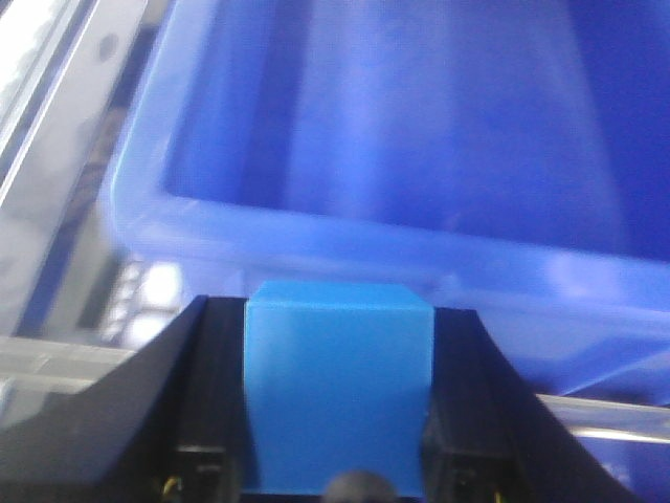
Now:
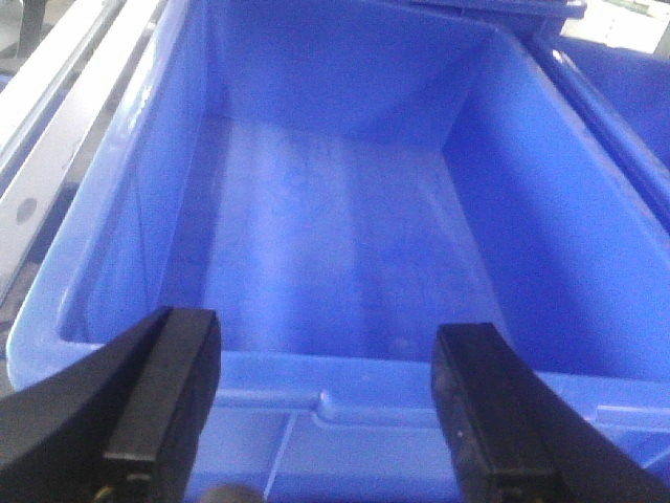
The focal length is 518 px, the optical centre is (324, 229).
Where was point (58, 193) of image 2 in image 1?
[138, 30]
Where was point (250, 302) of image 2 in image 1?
[338, 161]
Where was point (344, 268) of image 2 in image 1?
[441, 131]
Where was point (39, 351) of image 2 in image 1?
[142, 205]
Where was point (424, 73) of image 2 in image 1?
out of view
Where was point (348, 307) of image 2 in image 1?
[442, 174]
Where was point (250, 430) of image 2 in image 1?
hidden
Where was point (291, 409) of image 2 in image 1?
[405, 286]
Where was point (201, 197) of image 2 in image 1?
[287, 41]
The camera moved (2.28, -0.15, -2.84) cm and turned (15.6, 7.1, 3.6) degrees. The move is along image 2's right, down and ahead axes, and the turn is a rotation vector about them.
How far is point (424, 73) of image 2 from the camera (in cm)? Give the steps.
In image 1: out of view, so can't triangulate
Depth ≈ 61.8 cm
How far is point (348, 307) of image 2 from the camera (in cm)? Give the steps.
In image 1: (442, 174)
Lens distortion: small
Corrected for the turn = (442, 174) rotated by (-15.6, -7.1, -3.6) degrees = (377, 311)
Disparity in x = 377 - 348 = 29 px
Pixels from centre = 377 - 324 = 53 px
Depth = (focal length × move right - pixels from centre × move ahead) / disparity = (518 × 2.28 - 53 × (-2.84)) / 29 = (1181.04 - (-150.52)) / 29 = 1331.56 / 29 = 45.9 cm
